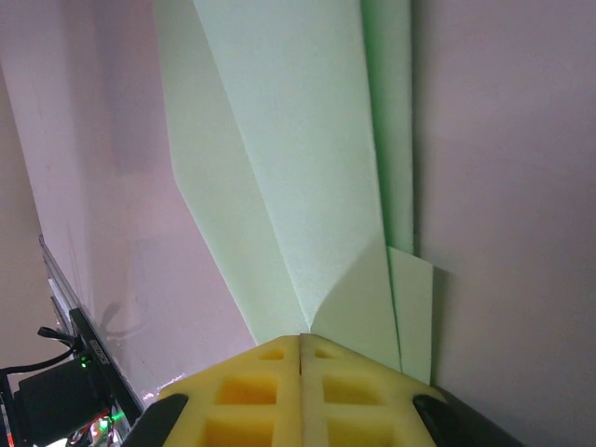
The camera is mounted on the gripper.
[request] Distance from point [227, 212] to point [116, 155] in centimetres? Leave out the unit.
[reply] 10.3
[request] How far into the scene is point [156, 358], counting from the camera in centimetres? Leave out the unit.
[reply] 21.2
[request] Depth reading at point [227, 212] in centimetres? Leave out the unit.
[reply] 11.1
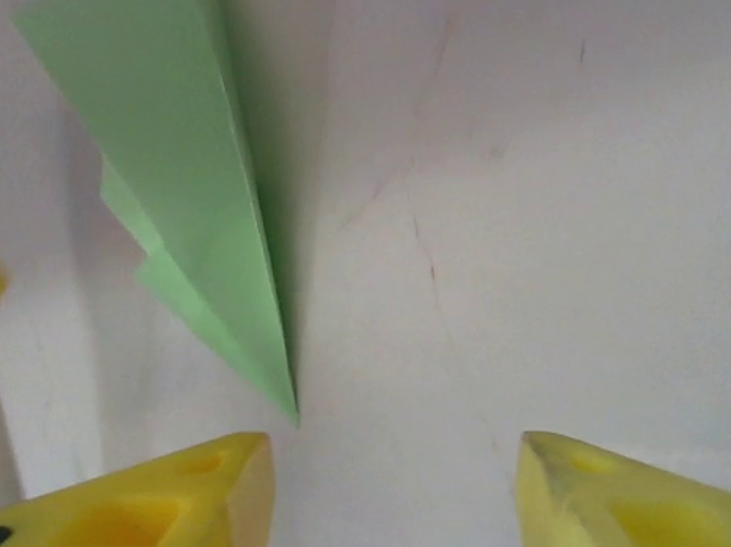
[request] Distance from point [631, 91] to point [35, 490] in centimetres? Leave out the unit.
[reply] 70.7
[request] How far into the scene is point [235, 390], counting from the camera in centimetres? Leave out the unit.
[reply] 30.9
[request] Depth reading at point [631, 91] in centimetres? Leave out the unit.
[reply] 14.2
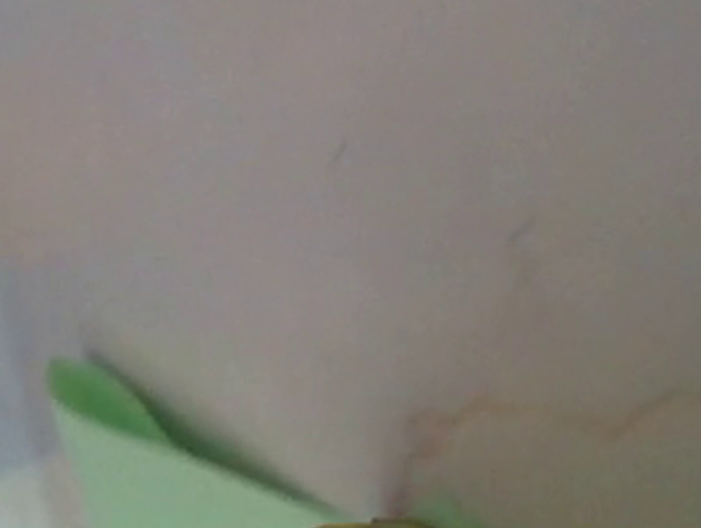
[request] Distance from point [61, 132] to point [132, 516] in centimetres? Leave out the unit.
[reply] 5.1
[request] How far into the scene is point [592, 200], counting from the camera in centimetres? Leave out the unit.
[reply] 6.3
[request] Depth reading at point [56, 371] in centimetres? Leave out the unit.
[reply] 15.1
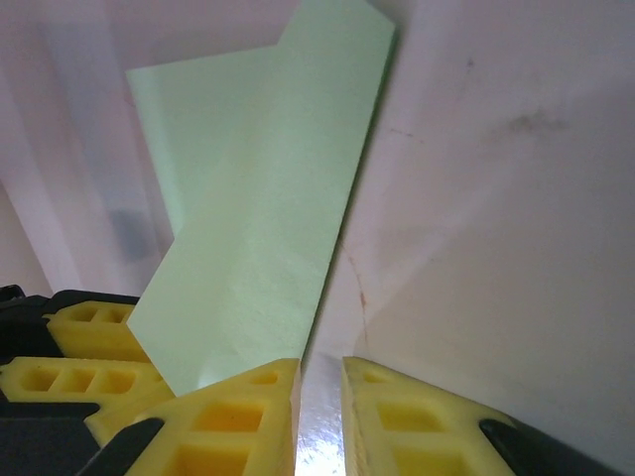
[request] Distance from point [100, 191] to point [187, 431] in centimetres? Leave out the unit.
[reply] 16.9
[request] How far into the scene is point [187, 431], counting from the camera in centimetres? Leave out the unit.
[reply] 6.1
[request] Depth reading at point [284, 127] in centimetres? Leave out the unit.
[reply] 7.6
